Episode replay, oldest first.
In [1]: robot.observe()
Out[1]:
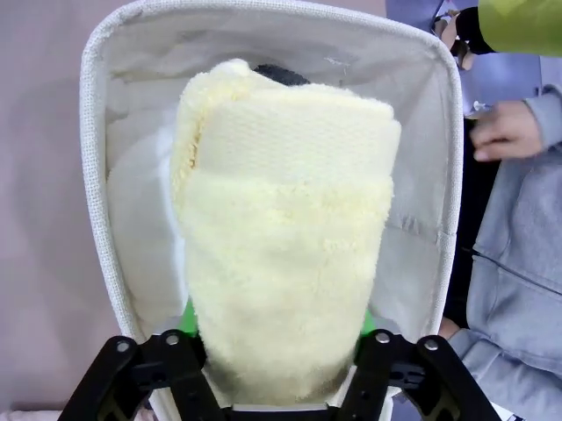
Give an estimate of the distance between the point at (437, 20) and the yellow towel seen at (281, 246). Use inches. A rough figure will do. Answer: Approximately 65 inches
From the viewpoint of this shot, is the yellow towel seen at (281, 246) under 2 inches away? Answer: No
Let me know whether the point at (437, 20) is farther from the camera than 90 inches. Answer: No
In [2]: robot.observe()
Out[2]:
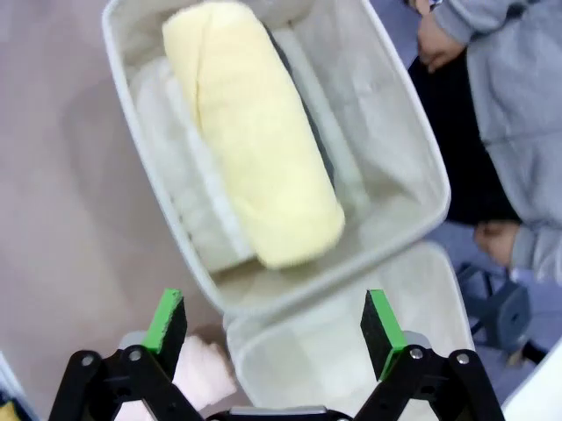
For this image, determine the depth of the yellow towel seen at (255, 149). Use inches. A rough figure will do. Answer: Approximately 9 inches
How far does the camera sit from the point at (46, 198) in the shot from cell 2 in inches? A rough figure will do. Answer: Approximately 12 inches
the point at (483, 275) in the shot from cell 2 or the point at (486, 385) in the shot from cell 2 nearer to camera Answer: The point at (486, 385) in the shot from cell 2
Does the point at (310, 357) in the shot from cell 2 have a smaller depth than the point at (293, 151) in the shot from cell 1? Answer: No
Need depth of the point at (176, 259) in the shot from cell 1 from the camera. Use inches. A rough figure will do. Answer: Approximately 10 inches
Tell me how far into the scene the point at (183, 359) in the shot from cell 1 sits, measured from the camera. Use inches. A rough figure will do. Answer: Approximately 4 inches
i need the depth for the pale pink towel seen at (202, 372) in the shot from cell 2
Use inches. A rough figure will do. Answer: Approximately 11 inches
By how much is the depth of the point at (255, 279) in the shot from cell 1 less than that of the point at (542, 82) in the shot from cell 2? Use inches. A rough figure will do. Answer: 8 inches
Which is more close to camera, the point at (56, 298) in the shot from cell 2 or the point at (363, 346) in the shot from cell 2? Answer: The point at (56, 298) in the shot from cell 2
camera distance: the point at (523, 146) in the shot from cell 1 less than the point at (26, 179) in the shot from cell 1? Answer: No
